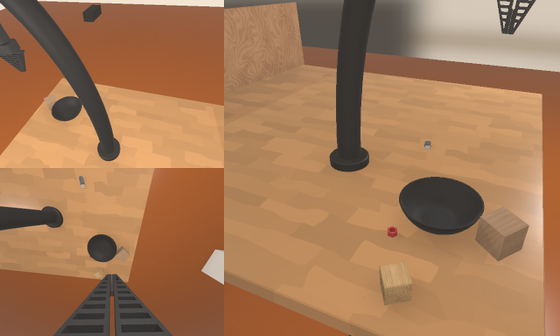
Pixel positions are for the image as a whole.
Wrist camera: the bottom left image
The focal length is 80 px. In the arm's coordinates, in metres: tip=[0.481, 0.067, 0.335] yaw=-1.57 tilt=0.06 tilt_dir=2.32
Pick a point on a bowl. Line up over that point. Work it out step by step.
Bowl: at (102, 248)
Where the gripper would land: (114, 235)
Error right in the image ≈ -0.064 m
Error up in the image ≈ -0.066 m
Image right, in the arm's axes = (cos(yaw), sin(yaw)) = (cos(-1.57), sin(-1.57)) = (0.001, -1.000)
Image up, in the arm's axes = (-sin(yaw), cos(yaw)) = (1.000, 0.001)
Move = error right × image right + error up × image up = -0.064 × (0.001, -1.000) + (-0.066) × (1.000, 0.001) = (-0.066, 0.064) m
Goal = tip + move = (0.481, 0.067) + (-0.066, 0.064) = (0.415, 0.131) m
Length of the move = √((-0.066)² + 0.064²) = 0.092 m
Lined up before moving (within 0.02 m)? 0.092 ≥ 0.02, so no
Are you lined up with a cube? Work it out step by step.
Cube: at (122, 254)
Where the gripper would land: (114, 235)
Error right in the image ≈ 0.042 m
Error up in the image ≈ -0.079 m
Image right, in the arm's axes = (cos(yaw), sin(yaw)) = (cos(-1.57), sin(-1.57)) = (0.001, -1.000)
Image up, in the arm's axes = (-sin(yaw), cos(yaw)) = (1.000, 0.001)
Move = error right × image right + error up × image up = 0.042 × (0.001, -1.000) + (-0.079) × (1.000, 0.001) = (-0.079, -0.042) m
Goal = tip + move = (0.481, 0.067) + (-0.079, -0.042) = (0.402, 0.025) m
Length of the move = √((-0.079)² + (-0.042)²) = 0.089 m
Lined up (within 0.02 m)? 0.089 ≥ 0.02, so no
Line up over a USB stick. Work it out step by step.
USB stick: at (81, 181)
Where the gripper would land: (114, 235)
Error right in the image ≈ -0.127 m
Error up in the image ≈ 0.214 m
Image right, in the arm's axes = (cos(yaw), sin(yaw)) = (cos(-1.57), sin(-1.57)) = (0.001, -1.000)
Image up, in the arm's axes = (-sin(yaw), cos(yaw)) = (1.000, 0.001)
Move = error right × image right + error up × image up = -0.127 × (0.001, -1.000) + 0.214 × (1.000, 0.001) = (0.214, 0.127) m
Goal = tip + move = (0.481, 0.067) + (0.214, 0.127) = (0.695, 0.194) m
Length of the move = √(0.214² + 0.127²) = 0.249 m
Lined up before moving (within 0.02 m)? 0.249 ≥ 0.02, so no
